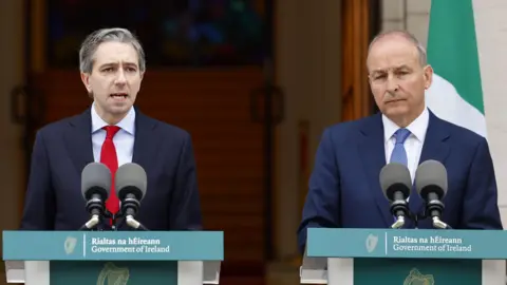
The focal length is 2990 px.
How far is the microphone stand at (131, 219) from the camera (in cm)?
925.8
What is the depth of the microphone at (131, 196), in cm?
939.8
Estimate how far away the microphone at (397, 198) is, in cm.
935.9
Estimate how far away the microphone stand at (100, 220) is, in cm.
917.2
